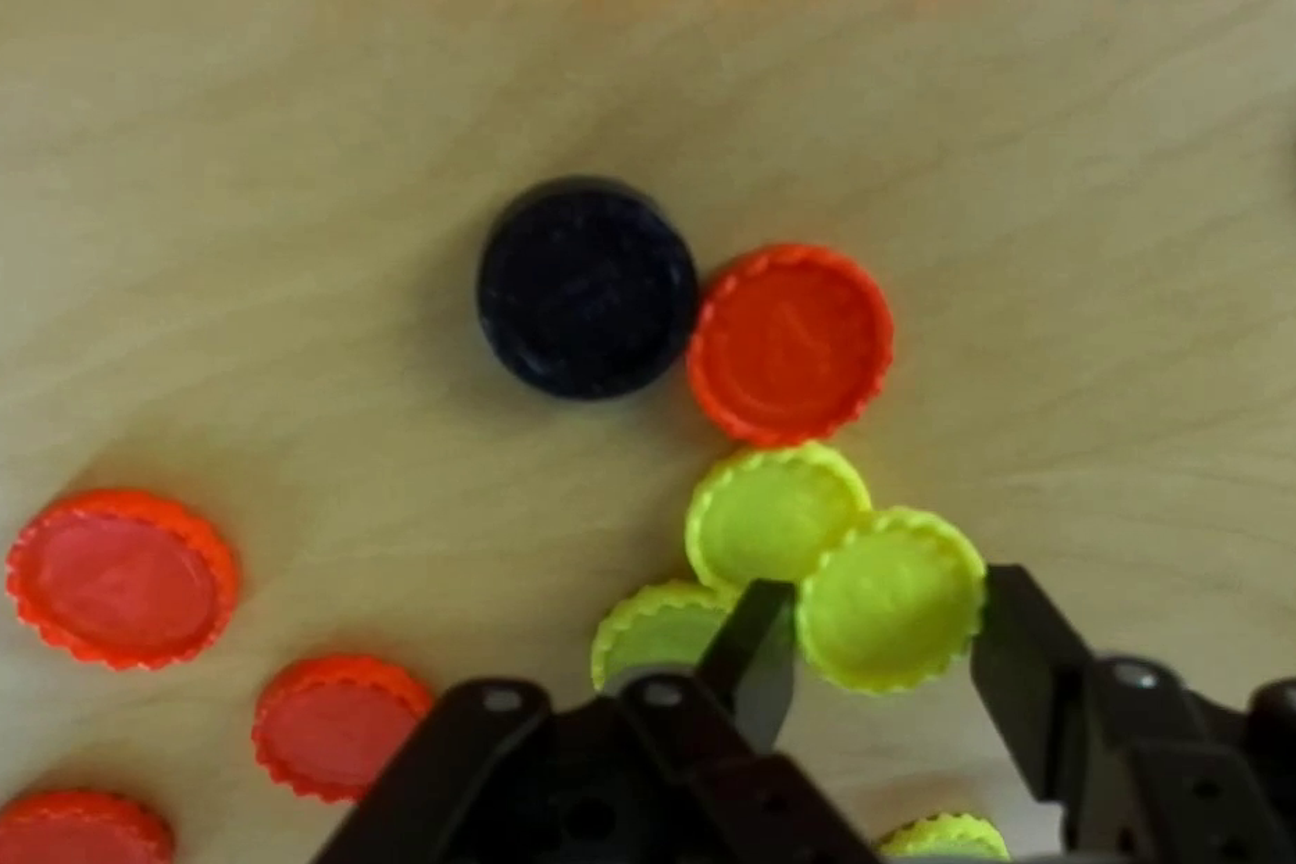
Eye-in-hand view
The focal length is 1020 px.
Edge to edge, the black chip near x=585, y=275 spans 1.2 inches.
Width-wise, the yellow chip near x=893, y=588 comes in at 1.1 inches.
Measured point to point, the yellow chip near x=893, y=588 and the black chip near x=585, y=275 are 2.8 inches apart.
